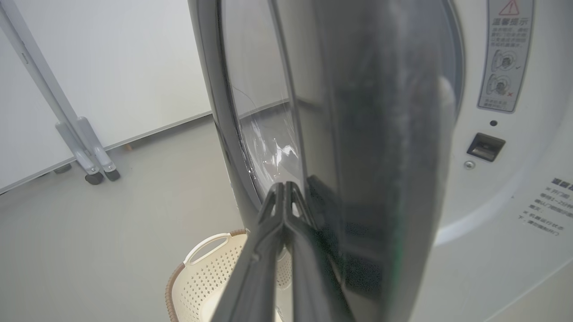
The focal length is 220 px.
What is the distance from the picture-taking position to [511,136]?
0.577ft

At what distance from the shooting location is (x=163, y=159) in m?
1.001

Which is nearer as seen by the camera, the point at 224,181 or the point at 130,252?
the point at 130,252

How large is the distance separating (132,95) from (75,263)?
69.2 centimetres

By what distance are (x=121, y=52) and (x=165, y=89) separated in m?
0.223

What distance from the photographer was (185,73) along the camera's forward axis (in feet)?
3.454

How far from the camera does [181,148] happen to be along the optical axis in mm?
1075

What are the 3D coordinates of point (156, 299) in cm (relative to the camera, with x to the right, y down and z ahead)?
(-31.2, 34.4, 52.6)

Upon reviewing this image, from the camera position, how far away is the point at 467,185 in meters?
0.209

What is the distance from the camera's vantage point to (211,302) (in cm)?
51.3

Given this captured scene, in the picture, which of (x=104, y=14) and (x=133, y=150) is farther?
(x=133, y=150)

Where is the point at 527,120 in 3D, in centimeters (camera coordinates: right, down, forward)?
(19.1, -3.0, 16.4)

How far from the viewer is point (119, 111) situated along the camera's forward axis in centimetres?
97.6

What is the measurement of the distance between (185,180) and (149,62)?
0.536 metres

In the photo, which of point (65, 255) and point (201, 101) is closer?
point (65, 255)

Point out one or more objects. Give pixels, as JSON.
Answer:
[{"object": "door", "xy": [375, 134]}]

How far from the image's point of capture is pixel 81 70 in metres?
0.817

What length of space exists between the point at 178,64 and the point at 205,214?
71.5 centimetres
